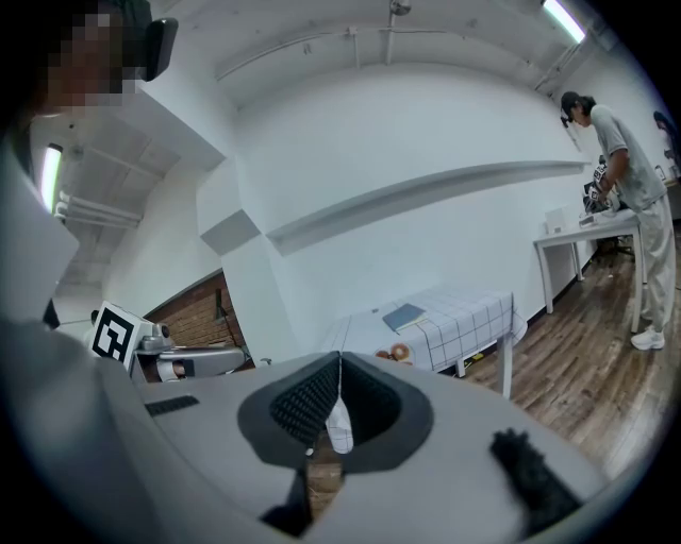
- Check whether the distance from the camera to the notebook @ (403,317) exceeds 40 centimetres. Reply YES or NO.
- YES
- For this image, determine the depth of point (301,278).
- 113.5 centimetres
- How far off is point (305,145) from whoever took this picture?
- 98.2 centimetres
